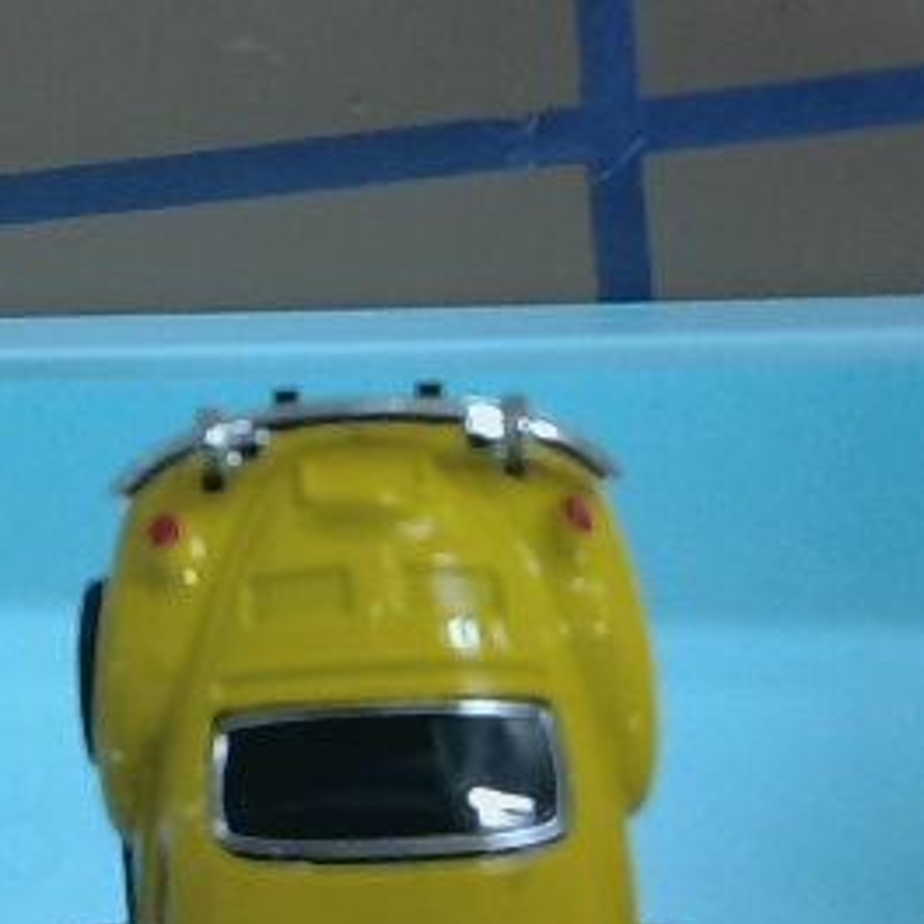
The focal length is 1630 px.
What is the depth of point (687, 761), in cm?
31.1
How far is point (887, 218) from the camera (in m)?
0.287
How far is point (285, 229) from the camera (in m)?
0.310
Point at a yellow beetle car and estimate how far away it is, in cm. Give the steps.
Location: (369, 663)
Endpoints: (120, 831), (624, 831)
Size in pixels = 624 − 120 = 504 px
Real size ≈ 3.9 cm
Depth = focal length × real size / size in pixels = 1630 × 3.9 / 504 = 12.6 cm
